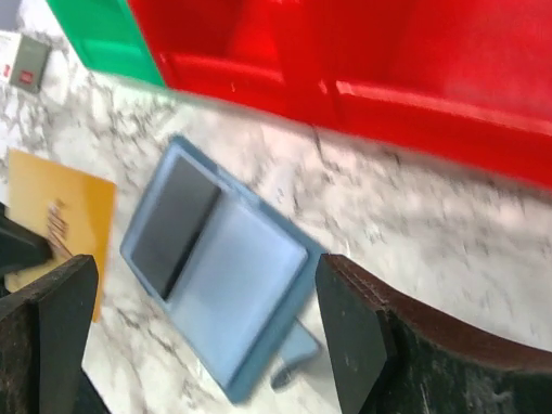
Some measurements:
How far does the camera sit from the surface at <337, 157>? In millimeters, please. 250 mm
Which one is closer to the lens, the surface at <348, 209> or the surface at <331, 5>, in this image? the surface at <331, 5>
Can you tell me whether the surface at <148, 295> or the surface at <100, 241> is closer to the camera? the surface at <100, 241>
Say the depth of the surface at <393, 211>. In millimeters, please. 226 mm
